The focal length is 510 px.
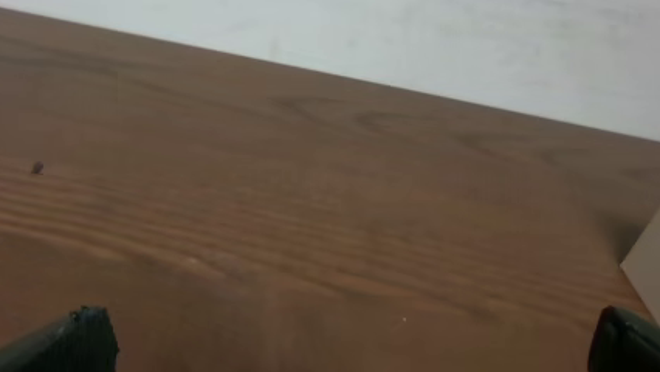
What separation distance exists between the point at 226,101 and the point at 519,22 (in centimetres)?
33.8

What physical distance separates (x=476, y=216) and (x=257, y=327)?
0.719 feet

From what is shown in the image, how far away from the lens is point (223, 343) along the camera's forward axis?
0.287 m

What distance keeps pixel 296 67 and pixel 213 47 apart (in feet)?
0.338

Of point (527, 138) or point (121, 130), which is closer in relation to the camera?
point (121, 130)

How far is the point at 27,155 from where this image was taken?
38.4cm

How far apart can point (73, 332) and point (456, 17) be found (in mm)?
549

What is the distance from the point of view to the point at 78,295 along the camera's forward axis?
295 mm

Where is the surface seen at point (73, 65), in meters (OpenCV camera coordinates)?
(-0.260, -0.122, 0.509)

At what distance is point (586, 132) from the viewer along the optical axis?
0.619 metres

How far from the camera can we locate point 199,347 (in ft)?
0.922

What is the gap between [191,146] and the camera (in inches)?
17.08

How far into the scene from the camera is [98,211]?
1.153 feet

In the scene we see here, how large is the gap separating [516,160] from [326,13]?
0.267 meters

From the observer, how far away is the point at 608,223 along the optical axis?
0.460 m

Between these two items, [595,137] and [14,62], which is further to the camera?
[595,137]

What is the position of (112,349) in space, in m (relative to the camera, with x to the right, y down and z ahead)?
(-0.042, 0.032, 0.101)

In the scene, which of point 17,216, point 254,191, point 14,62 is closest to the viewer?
point 17,216

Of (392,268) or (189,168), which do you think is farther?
(189,168)

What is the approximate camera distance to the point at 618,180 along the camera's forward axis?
53.2 centimetres

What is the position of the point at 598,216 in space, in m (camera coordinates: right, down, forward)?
(0.253, 0.028, 0.467)

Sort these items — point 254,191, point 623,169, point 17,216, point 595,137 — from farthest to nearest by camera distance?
point 595,137 > point 623,169 > point 254,191 > point 17,216

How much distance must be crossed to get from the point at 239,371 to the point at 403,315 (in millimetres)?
110
